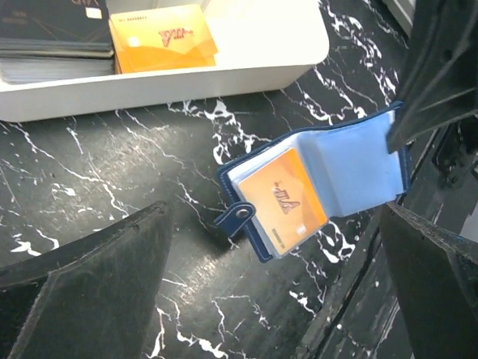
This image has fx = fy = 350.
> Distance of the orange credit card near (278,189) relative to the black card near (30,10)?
0.237 metres.
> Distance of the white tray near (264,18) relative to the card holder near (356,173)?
0.256 metres.
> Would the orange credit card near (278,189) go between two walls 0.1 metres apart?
Yep.
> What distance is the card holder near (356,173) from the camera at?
0.282 metres.
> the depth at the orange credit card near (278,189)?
0.276 metres.
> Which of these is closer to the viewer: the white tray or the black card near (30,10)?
The black card.
